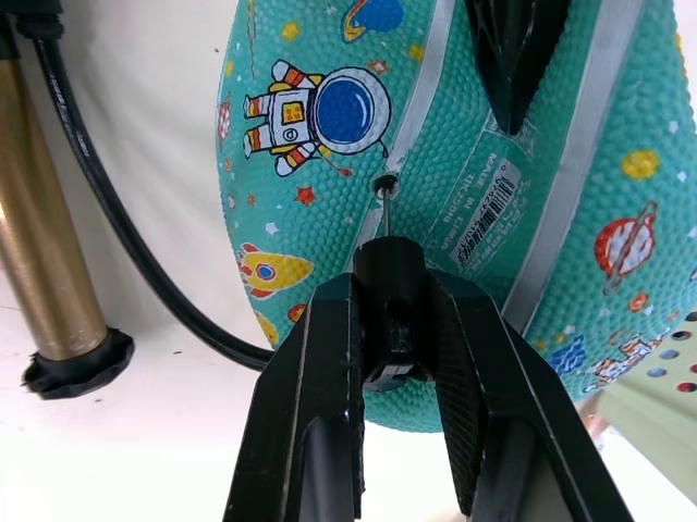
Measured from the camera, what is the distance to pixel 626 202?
7.9cm

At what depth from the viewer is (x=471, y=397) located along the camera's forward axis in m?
0.07

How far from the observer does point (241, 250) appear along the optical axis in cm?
12.4

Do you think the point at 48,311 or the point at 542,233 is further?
the point at 48,311

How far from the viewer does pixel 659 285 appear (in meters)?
0.09

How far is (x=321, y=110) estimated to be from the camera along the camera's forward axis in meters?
0.11

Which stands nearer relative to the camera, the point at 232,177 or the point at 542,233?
the point at 542,233

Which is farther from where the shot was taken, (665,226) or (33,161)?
(33,161)

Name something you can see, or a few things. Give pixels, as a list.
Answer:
- needle (387,219)

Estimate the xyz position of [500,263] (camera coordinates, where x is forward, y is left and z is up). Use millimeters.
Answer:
(99, -35, -1)

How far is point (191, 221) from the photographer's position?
0.21 meters

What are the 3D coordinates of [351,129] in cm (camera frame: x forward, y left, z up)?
(10.7, -0.1, 3.2)

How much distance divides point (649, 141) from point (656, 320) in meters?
0.04

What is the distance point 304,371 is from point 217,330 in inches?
3.34

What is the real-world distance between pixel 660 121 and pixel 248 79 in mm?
92

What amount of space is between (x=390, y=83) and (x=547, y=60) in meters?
0.04

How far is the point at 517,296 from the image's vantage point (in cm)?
9.3

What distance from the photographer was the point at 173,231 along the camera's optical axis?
210 millimetres
